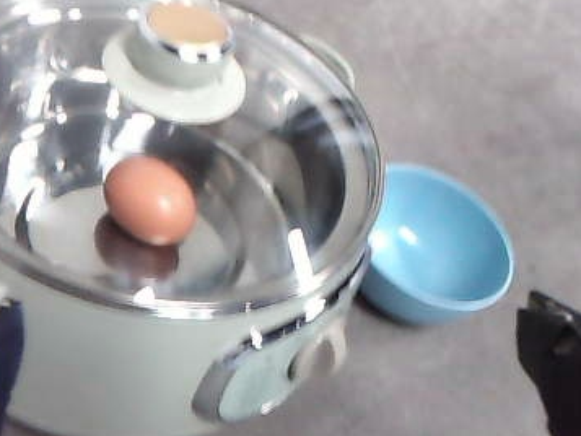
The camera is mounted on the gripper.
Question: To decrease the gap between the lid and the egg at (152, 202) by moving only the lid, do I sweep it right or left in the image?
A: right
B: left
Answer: A: right

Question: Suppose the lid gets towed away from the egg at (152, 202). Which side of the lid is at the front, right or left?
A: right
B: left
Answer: B: left

